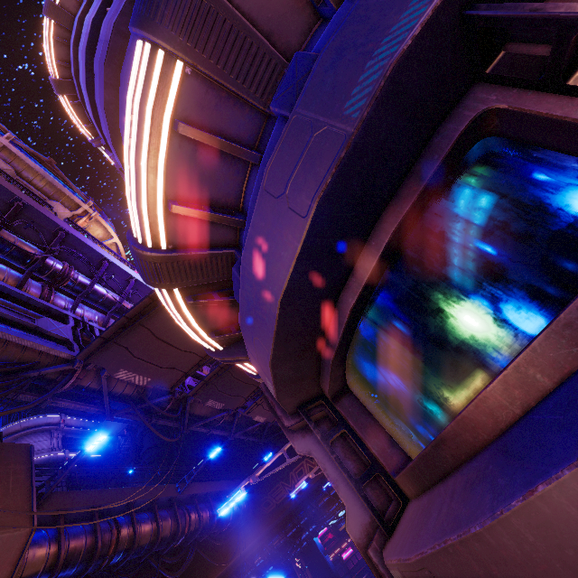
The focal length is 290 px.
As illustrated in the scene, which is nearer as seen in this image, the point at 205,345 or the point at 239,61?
the point at 239,61

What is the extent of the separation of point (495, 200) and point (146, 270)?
11.2 ft

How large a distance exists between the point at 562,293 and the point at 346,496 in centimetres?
338

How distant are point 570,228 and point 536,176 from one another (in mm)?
381

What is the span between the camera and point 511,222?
5.82 ft

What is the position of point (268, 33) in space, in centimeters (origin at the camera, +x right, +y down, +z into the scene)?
(-18, -221, 251)

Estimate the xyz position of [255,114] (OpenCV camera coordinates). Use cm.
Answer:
(-33, -168, 278)

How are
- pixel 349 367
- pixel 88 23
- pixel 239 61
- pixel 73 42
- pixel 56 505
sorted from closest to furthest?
pixel 239 61 < pixel 349 367 < pixel 88 23 < pixel 73 42 < pixel 56 505

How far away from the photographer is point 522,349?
61.9 inches

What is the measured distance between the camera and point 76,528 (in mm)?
11320

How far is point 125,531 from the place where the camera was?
42.2 ft

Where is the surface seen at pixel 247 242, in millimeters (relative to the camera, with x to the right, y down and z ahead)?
(-377, -417, 2592)

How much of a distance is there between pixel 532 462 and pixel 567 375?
491mm

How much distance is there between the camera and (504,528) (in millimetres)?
1237

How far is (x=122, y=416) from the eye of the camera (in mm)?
12516

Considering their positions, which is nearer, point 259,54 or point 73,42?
point 259,54

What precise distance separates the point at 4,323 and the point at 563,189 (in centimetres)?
1338

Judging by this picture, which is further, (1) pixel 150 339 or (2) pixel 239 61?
(1) pixel 150 339

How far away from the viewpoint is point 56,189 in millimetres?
14922

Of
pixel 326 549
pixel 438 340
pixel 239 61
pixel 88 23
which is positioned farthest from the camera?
pixel 326 549

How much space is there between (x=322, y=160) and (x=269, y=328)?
4.72 feet

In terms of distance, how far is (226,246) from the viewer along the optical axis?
3.50m

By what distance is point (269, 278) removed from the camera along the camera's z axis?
2.38 meters
